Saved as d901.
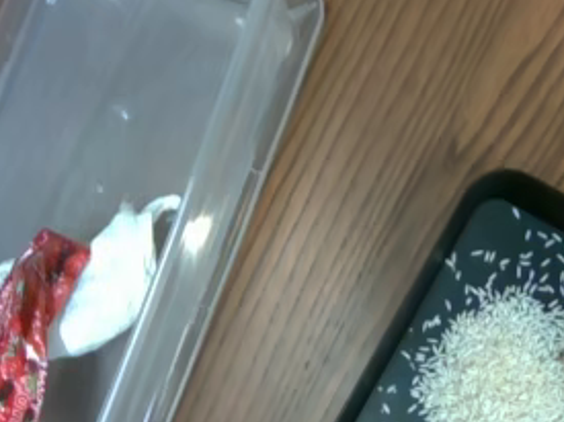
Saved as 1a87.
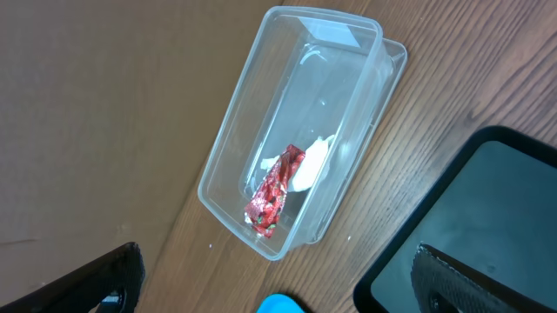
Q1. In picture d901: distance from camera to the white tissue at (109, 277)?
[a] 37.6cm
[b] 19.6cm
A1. a

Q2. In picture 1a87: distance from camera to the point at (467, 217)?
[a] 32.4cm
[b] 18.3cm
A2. a

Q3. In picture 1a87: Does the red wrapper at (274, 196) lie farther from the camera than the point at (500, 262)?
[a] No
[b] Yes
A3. b

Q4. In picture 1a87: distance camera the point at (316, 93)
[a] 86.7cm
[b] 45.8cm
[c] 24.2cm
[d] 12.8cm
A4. b

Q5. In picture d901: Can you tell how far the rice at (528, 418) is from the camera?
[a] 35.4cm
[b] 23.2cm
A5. a

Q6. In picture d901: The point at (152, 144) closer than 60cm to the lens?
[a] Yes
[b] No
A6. a

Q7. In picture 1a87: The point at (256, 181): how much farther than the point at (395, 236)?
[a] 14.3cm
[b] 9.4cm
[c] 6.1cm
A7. a

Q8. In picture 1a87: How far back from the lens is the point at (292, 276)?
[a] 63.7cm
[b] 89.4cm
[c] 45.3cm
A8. c

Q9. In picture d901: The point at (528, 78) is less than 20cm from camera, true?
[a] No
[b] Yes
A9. a

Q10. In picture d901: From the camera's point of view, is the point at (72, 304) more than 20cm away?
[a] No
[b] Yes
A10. b

